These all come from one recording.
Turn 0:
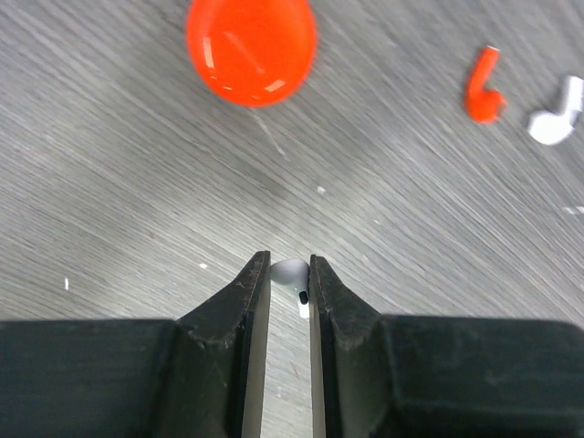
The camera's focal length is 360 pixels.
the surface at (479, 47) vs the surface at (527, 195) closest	surface at (479, 47)
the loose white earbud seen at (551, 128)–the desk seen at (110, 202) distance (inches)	8.5
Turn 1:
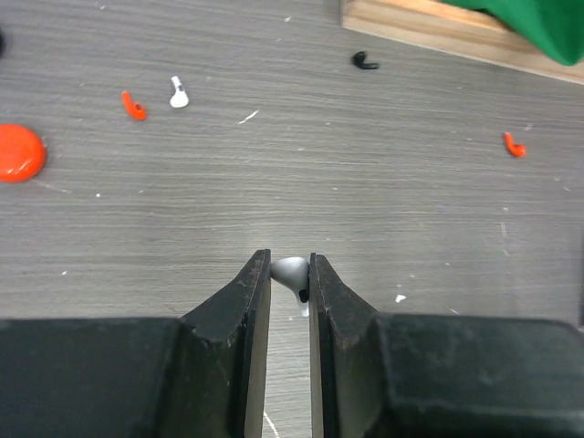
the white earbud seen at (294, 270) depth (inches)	5.7
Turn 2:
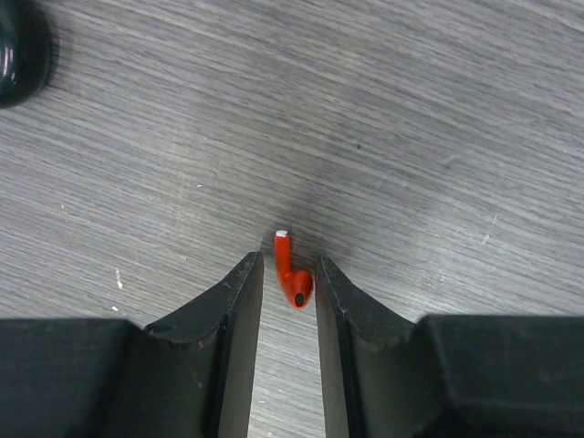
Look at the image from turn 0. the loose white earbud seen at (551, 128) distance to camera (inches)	6.8
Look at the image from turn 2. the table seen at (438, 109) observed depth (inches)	4.9
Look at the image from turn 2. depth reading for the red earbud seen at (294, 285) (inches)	5.7
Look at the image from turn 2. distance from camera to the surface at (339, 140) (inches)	5.2
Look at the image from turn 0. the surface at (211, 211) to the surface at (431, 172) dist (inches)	4.4
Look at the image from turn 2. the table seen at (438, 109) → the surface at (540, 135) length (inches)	1.4
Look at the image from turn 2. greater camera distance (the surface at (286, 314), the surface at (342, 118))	surface at (286, 314)
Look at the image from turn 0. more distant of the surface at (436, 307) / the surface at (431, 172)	surface at (436, 307)
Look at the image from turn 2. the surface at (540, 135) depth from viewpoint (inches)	4.9
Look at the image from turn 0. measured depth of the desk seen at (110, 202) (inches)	6.5
